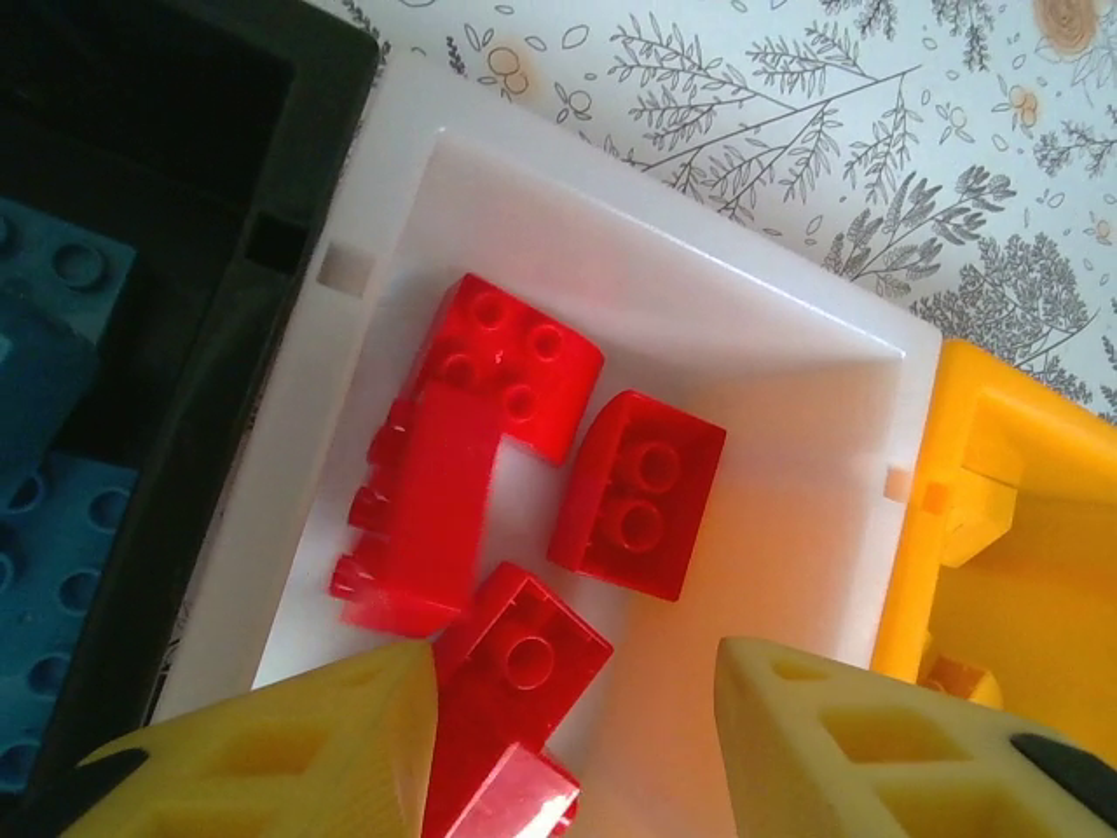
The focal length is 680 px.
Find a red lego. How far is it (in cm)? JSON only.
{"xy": [630, 515], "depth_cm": 17.6}
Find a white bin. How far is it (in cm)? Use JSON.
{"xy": [707, 318], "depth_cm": 14.7}
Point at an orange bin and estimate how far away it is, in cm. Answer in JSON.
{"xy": [1002, 594], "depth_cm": 22.5}
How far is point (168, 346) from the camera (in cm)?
15.4
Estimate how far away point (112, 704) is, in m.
0.085
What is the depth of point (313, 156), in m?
0.096
